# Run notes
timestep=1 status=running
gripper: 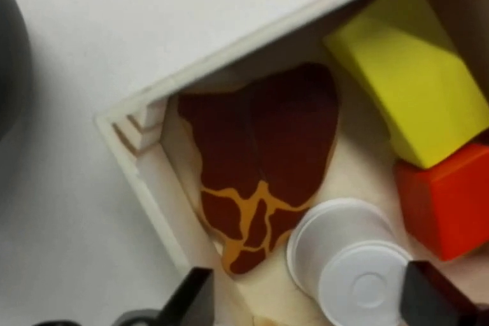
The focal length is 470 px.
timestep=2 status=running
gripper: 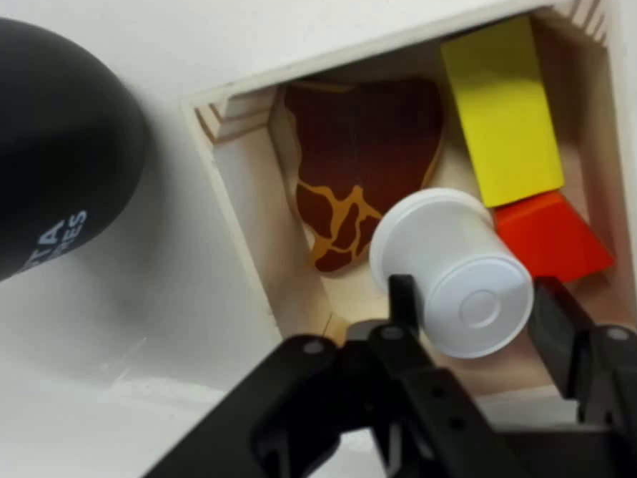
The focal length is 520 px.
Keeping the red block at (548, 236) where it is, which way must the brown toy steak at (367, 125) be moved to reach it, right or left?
right
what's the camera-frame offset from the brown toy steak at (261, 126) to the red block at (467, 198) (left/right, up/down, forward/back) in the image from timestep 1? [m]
right by 0.069 meters; down by 0.029 meters; back by 0.017 meters
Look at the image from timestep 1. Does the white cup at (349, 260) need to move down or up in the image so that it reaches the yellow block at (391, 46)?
up
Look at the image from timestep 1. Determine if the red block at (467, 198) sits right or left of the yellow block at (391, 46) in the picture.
right
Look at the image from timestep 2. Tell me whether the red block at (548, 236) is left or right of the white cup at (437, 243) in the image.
right
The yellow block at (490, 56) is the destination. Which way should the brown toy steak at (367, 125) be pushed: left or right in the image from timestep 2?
right
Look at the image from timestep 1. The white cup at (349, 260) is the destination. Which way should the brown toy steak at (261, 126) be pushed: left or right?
right
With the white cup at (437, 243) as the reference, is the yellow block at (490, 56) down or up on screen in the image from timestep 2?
up
